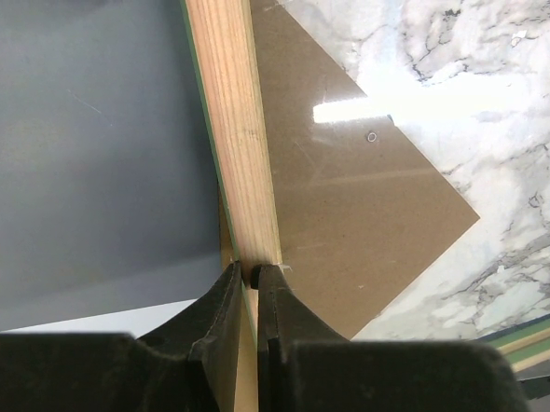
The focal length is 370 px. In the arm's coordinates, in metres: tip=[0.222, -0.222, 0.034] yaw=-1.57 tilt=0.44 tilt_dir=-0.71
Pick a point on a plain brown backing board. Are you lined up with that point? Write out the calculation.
Plain brown backing board: at (367, 213)
Where the gripper would land: (241, 245)
Offset right in the image: about 0.064 m
Offset up in the image: about 0.006 m
Image right, in the arm's axes = (cos(yaw), sin(yaw)) = (cos(-1.57), sin(-1.57)) = (0.001, -1.000)
Image up, in the arm's axes = (-sin(yaw), cos(yaw)) = (1.000, 0.001)
Move = offset right * image right + offset up * image up = 0.064 * (0.001, -1.000) + 0.006 * (1.000, 0.001) = (0.006, -0.064) m
Target = tip + move = (0.222, -0.222) + (0.006, -0.064) = (0.228, -0.286) m
Distance to move = sqrt(0.006^2 + (-0.064)^2) = 0.064 m
Lined up (within 0.02 m)? 0.064 >= 0.02, so no
